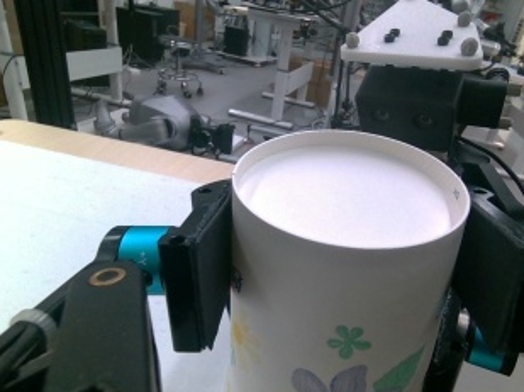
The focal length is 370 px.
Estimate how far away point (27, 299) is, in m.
0.266
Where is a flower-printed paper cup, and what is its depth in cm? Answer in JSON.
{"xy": [351, 204], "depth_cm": 8.8}
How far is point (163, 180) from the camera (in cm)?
45.6
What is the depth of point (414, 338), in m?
0.085
